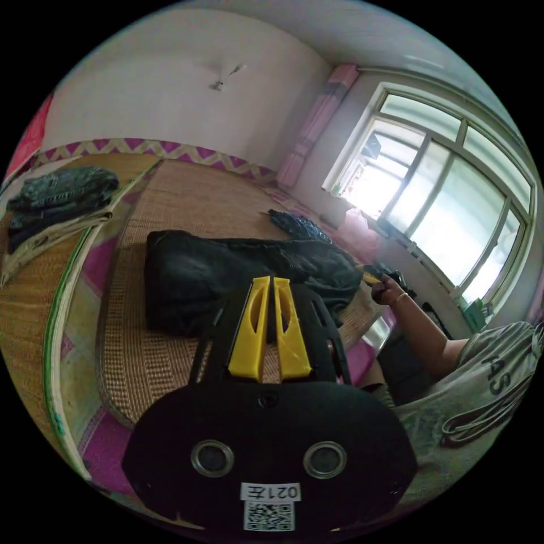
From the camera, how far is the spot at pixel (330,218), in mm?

about 1653 millimeters

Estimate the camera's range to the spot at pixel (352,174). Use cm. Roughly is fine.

about 151 centimeters

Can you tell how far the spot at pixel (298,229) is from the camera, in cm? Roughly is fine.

about 75 centimeters

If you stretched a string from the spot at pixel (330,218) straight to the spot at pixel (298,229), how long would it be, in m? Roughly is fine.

about 1.11 meters

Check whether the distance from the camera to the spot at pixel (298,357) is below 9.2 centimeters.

yes

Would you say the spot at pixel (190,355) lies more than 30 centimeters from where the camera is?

no

